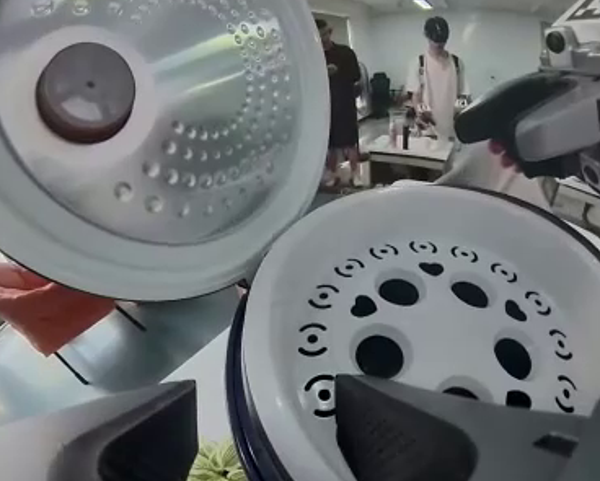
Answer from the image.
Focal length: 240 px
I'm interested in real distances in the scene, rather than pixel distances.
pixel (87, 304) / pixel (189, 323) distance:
59.8 cm.
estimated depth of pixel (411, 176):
186.7 cm.
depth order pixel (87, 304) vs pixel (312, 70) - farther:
Pixel (87, 304).
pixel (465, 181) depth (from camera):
92.5 cm.
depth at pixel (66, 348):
117.4 cm.
